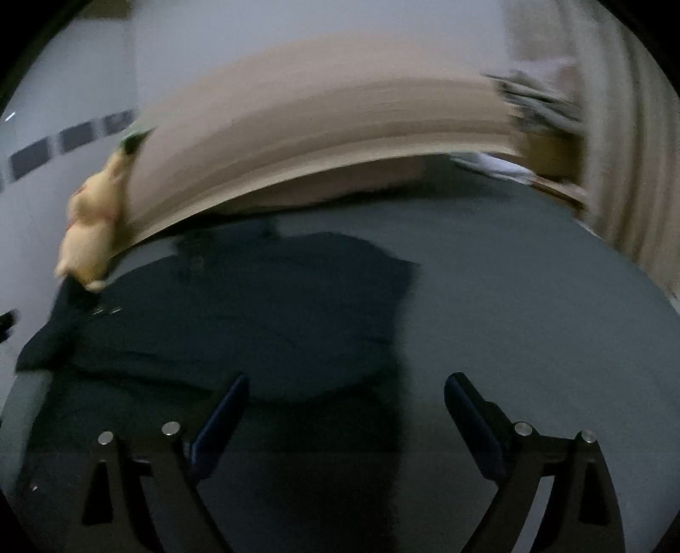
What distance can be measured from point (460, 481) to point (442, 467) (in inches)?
0.65

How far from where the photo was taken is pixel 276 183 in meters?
0.443

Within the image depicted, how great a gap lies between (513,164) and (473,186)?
0.992 feet

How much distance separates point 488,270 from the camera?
0.295 metres

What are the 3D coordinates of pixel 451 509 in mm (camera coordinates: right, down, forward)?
(66, 134, 114)

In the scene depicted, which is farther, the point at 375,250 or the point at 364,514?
the point at 375,250

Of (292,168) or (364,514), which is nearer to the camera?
(364,514)

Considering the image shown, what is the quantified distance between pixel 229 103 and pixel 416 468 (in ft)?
2.084

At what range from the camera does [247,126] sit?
0.393m

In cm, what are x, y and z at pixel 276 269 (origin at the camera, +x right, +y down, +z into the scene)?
(-7.5, -3.0, 27.1)

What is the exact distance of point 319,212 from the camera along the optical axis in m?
0.478

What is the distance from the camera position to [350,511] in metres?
0.116

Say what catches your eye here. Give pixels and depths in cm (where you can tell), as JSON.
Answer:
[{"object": "bare sheet", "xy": [531, 306], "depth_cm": 24.1}, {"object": "curtain", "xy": [629, 170]}, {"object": "toy", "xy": [91, 229]}]

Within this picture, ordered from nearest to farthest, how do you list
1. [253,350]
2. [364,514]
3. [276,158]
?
1. [364,514]
2. [253,350]
3. [276,158]

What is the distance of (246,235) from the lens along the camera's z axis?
0.328m

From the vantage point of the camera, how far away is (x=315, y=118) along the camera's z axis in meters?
0.382

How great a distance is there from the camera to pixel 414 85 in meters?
0.331

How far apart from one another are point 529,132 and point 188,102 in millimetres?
1257
